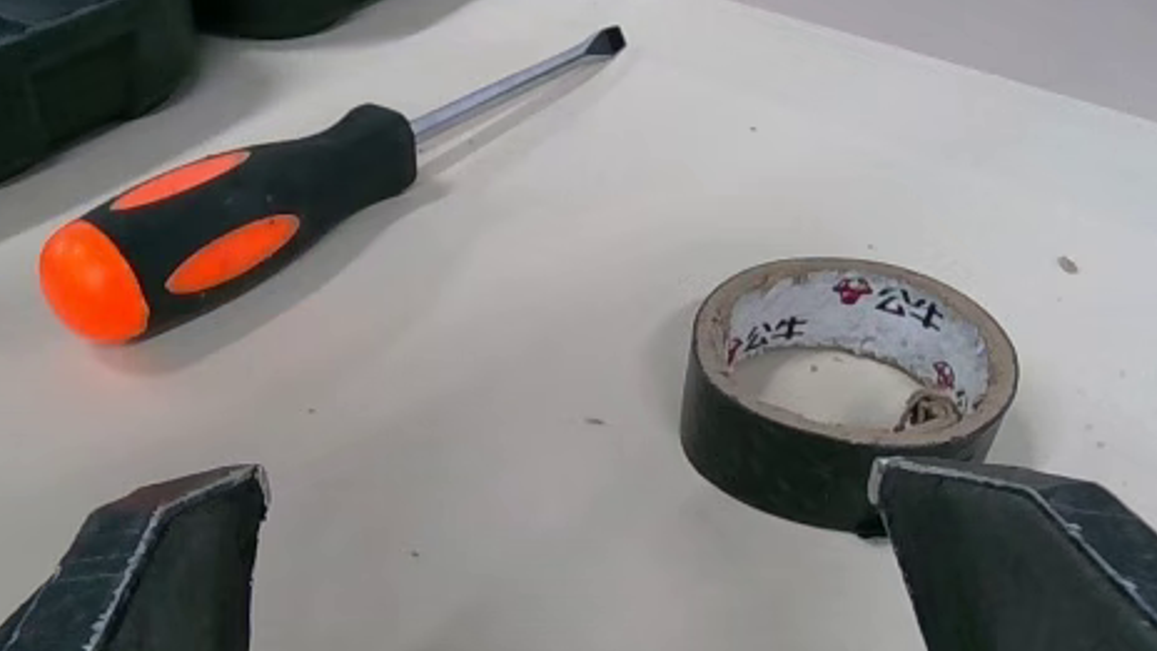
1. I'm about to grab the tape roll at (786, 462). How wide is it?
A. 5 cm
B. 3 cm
A
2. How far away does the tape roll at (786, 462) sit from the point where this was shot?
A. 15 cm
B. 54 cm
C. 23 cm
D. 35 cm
A
